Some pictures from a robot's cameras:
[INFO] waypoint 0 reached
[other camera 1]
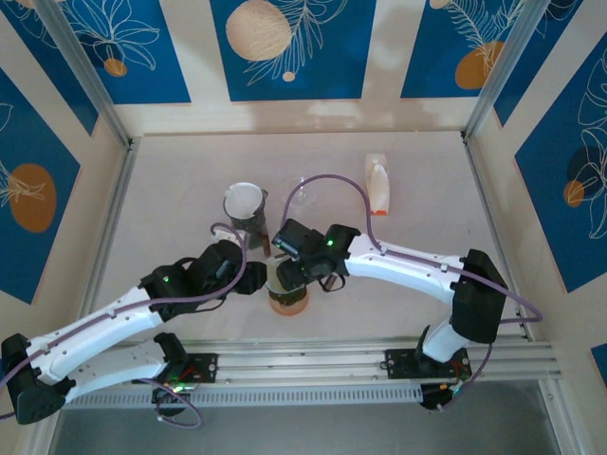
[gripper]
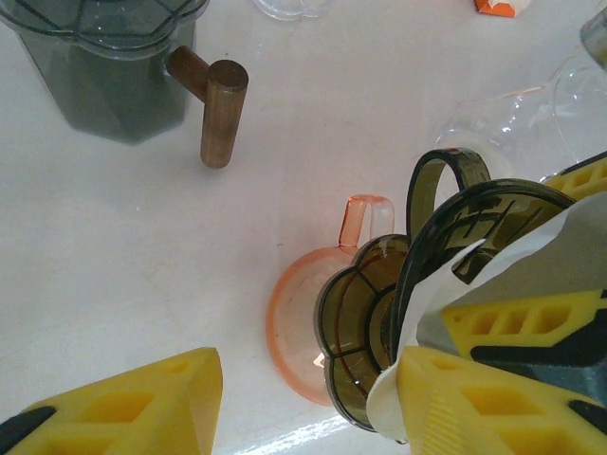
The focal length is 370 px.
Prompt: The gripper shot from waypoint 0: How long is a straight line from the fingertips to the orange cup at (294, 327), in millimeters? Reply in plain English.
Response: Looks like 161 millimeters.

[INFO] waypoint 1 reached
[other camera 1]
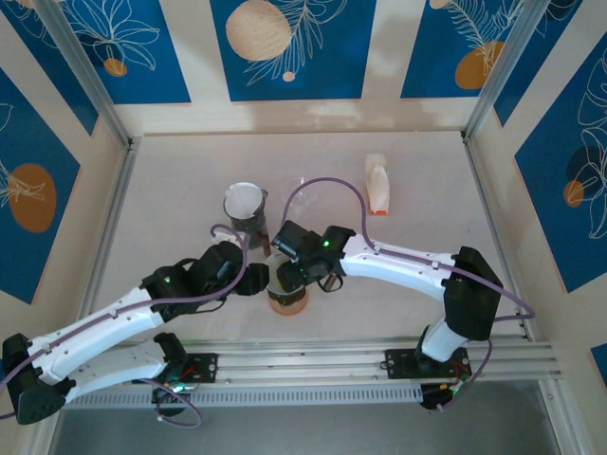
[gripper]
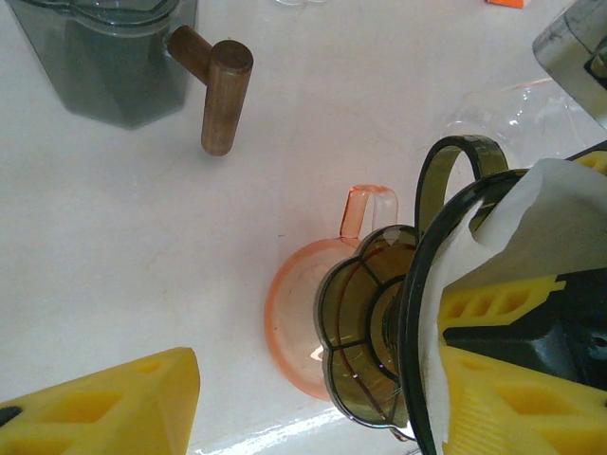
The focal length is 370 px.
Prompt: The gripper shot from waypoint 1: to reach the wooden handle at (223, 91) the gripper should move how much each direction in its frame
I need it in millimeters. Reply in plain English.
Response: 41 millimeters to the left, 53 millimeters up and 118 millimeters forward to reach the wooden handle at (223, 91).

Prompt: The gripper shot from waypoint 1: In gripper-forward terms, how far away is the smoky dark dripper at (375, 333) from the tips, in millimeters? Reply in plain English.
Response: 61 millimeters in the pointing direction.

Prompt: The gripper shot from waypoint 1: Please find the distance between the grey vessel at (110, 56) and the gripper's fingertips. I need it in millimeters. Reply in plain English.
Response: roughly 164 millimeters

